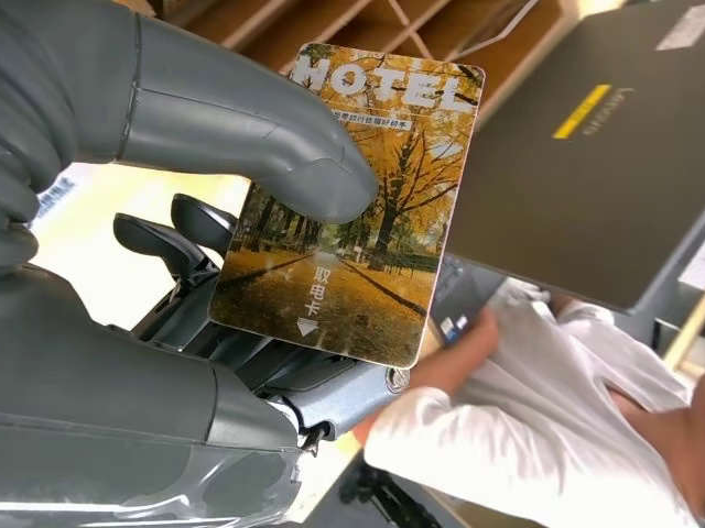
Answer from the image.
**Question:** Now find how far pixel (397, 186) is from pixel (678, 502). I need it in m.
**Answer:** Looks like 0.574 metres.

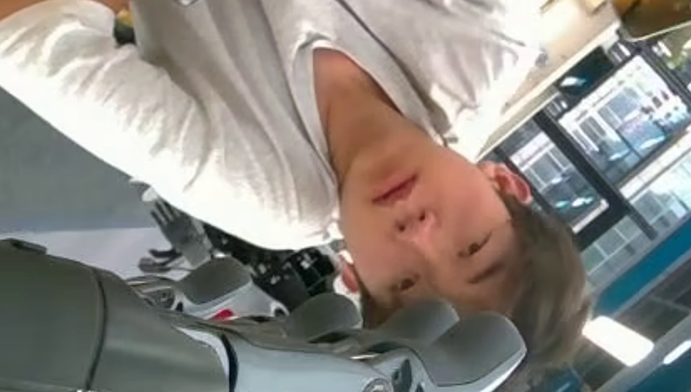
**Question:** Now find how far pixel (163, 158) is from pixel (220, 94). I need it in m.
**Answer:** Looks like 0.076 metres.

